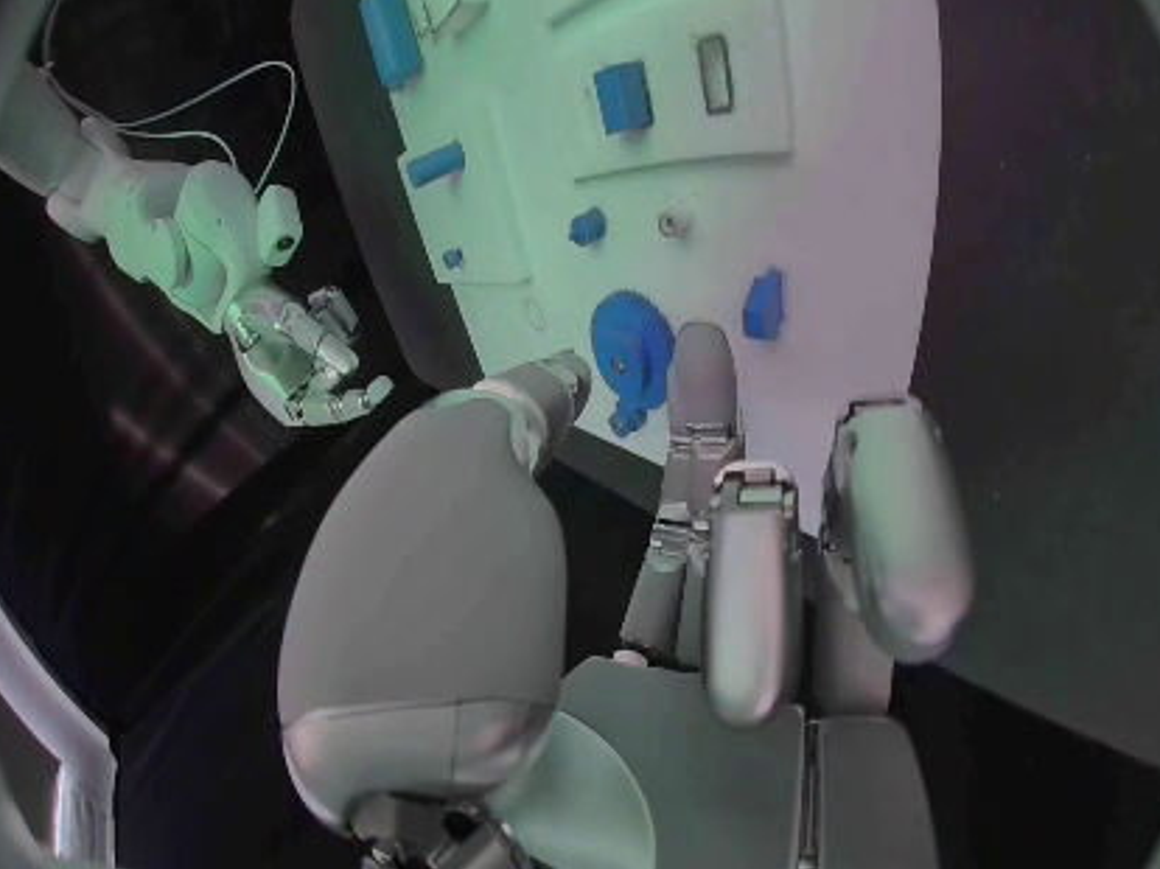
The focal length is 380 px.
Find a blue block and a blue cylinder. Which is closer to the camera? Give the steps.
Blue block: pixel (623, 91), depth: about 12.7 cm
Blue cylinder: pixel (444, 161), depth: about 22.0 cm
Depths: 12.7 < 22.0
Answer: blue block
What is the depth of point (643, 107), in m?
0.136
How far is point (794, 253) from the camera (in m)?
0.139
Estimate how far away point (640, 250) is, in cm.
19.5
